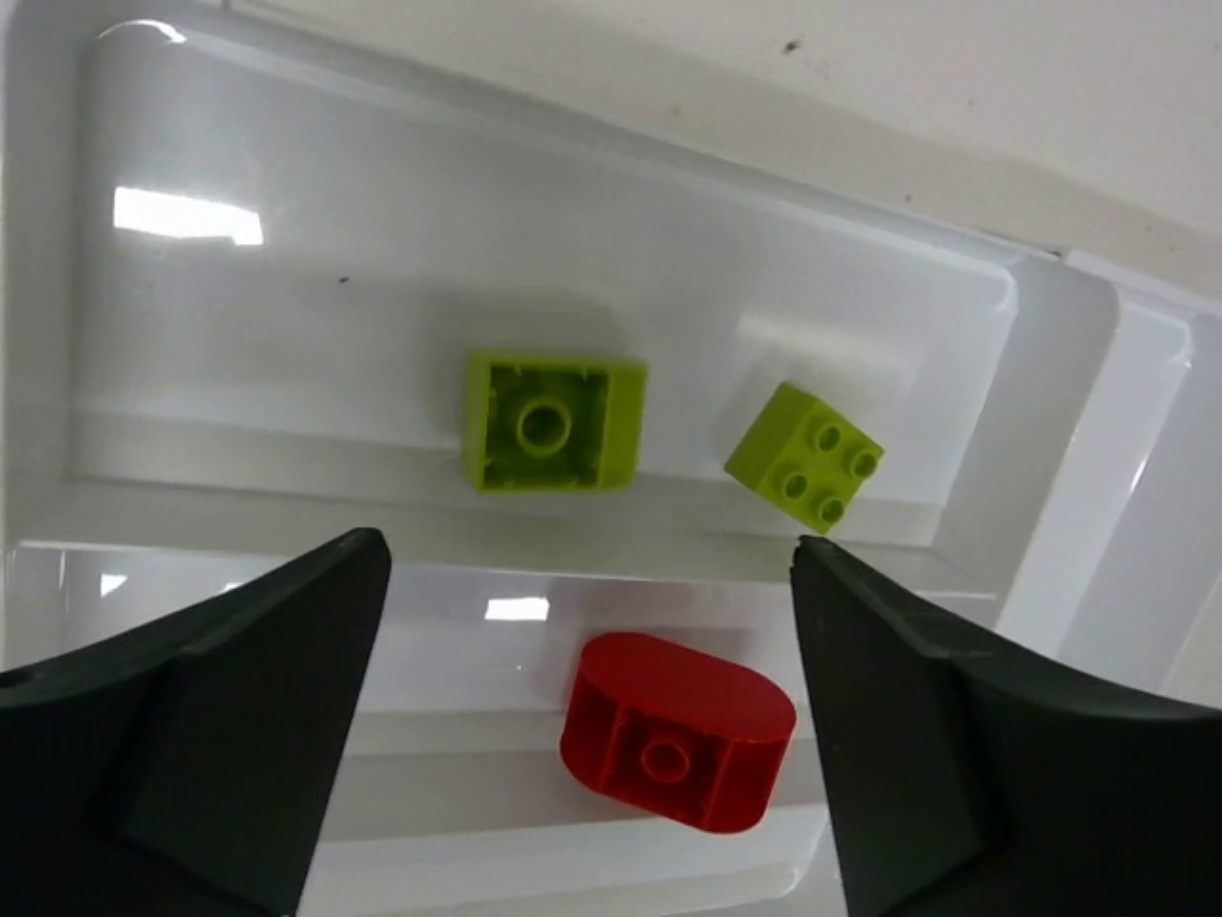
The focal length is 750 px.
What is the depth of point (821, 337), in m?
0.22
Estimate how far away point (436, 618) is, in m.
0.21
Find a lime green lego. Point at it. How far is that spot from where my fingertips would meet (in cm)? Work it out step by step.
Where the fingertips would meet: pixel (580, 549), depth ≈ 14.9 cm
Lime green lego: pixel (799, 457), depth ≈ 21.0 cm
Ahead = object depth − fingertip depth = 21.0 − 14.9 = 6.1 cm
Right of the fingertips ≈ 5.9 cm
Down from the fingertips ≈ -1.9 cm
Total distance = √(ahead² + right² + down²) = √(6.1² + 5.9² + (-1.9)²) = 8.7 cm
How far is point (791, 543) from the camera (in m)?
0.24
